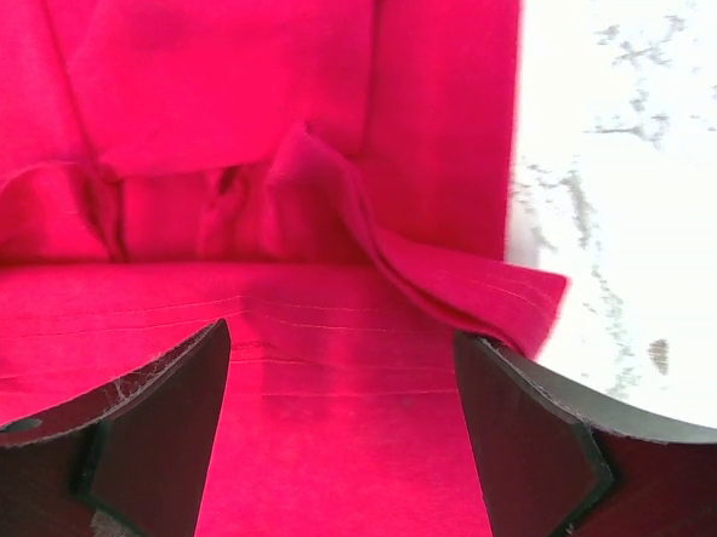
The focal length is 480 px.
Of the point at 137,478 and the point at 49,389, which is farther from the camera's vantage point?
the point at 49,389

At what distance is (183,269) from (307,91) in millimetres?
73

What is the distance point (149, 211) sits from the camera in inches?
6.72

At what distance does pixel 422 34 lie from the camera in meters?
0.153

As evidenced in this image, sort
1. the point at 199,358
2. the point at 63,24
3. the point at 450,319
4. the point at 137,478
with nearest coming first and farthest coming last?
the point at 137,478 → the point at 199,358 → the point at 450,319 → the point at 63,24

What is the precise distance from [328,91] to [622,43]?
100 millimetres

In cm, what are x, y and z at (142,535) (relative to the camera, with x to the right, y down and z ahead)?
(-4.0, 4.9, 8.5)

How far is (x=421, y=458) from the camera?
169 mm

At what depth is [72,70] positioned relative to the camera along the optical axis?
166mm

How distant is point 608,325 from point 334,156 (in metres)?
0.114

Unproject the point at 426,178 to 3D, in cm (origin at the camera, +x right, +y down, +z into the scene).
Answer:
(2.3, -3.1, 16.2)

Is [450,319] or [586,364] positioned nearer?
[450,319]

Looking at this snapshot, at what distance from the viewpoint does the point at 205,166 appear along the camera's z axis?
0.523 ft

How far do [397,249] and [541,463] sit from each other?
0.270 feet

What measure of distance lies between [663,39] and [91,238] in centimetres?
20.9

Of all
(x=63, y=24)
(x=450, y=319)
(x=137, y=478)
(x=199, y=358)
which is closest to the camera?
(x=137, y=478)

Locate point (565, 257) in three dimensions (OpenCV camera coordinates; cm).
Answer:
(7.3, -0.4, 16.9)

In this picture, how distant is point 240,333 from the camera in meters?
0.163

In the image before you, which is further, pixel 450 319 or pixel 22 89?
pixel 22 89

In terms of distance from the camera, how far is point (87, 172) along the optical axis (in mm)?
167

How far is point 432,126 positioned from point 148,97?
98 mm

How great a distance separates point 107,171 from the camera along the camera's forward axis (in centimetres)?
16.7

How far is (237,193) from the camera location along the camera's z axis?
0.161 meters
